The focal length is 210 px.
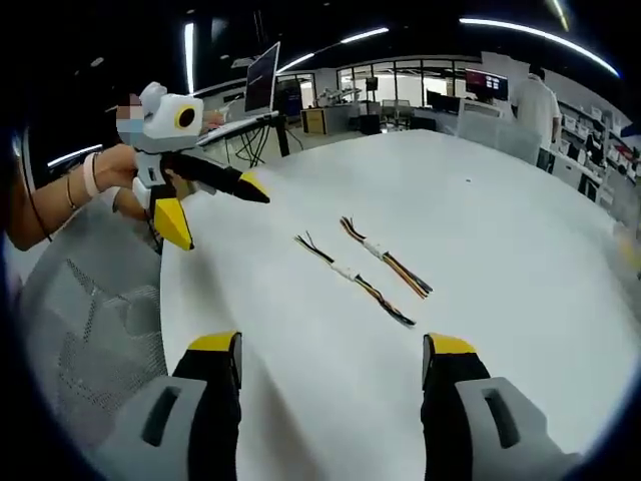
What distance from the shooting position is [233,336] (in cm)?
9.8

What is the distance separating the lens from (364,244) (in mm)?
255

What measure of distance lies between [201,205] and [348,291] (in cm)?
40.7

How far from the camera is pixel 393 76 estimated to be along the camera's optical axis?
420.1 cm

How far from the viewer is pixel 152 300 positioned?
0.21 m

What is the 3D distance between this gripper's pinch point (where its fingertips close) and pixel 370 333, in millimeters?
50

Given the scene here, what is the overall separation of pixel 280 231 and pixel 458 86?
601.1 cm

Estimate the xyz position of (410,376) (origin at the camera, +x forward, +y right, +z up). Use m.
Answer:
(0.130, 0.063, -0.100)

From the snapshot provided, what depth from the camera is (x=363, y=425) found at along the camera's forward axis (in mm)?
106

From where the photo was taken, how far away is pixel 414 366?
0.447ft

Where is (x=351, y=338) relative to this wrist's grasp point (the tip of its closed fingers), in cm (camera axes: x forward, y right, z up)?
(3.8, 0.9, -2.3)

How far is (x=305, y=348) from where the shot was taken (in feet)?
0.53

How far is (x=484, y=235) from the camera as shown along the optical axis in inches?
9.53

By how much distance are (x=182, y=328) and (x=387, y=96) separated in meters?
6.32

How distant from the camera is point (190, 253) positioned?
283mm

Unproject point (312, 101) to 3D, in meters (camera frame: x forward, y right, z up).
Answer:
(4.778, -0.381, 3.890)

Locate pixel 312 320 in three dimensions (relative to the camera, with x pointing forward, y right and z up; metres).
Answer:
(0.183, -0.013, -0.068)

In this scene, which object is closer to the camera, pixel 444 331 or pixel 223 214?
pixel 444 331

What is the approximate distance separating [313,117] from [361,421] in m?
5.36

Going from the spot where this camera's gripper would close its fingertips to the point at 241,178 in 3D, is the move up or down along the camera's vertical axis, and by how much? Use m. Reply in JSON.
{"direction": "up", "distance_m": 0.117}

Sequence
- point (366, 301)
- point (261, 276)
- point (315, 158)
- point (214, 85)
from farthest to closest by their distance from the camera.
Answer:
1. point (214, 85)
2. point (315, 158)
3. point (261, 276)
4. point (366, 301)

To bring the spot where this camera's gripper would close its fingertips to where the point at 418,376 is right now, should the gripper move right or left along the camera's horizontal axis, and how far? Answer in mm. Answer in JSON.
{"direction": "right", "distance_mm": 58}

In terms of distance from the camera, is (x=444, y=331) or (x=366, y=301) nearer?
(x=444, y=331)

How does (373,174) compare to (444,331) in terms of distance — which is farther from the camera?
(373,174)

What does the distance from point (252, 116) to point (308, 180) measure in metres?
0.33

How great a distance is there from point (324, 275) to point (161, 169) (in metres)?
0.21

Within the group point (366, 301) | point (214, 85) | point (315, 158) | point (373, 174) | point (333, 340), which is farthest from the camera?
point (214, 85)
